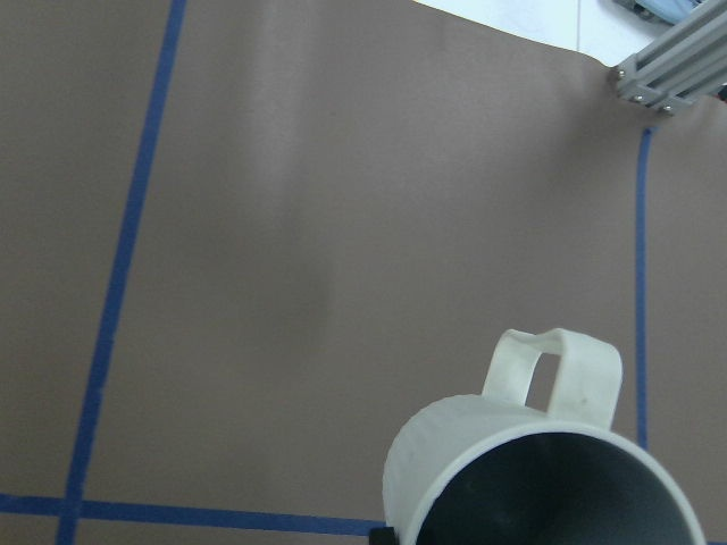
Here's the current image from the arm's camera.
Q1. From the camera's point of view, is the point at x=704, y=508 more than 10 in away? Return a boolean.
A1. True

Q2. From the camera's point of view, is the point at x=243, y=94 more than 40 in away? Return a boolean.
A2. False

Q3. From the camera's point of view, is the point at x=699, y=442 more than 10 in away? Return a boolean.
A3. True

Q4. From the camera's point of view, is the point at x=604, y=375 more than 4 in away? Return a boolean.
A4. True

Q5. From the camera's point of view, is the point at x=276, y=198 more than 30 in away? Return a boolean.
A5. False

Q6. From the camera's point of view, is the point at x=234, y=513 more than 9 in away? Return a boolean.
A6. True

